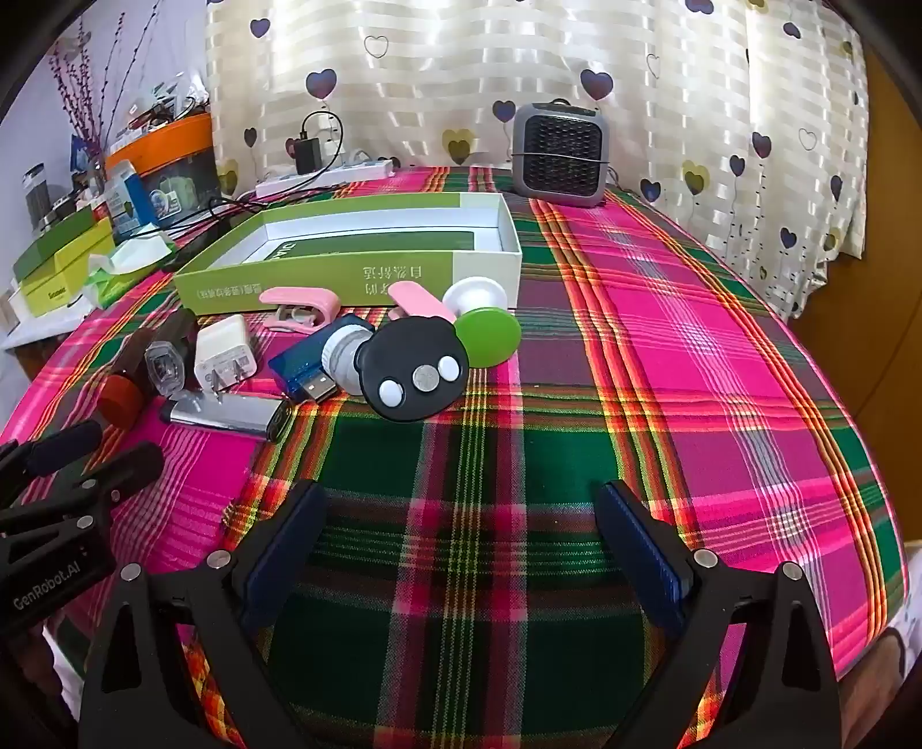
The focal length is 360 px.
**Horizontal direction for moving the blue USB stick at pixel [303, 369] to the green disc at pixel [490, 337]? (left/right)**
right

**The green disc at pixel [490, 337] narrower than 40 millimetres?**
yes

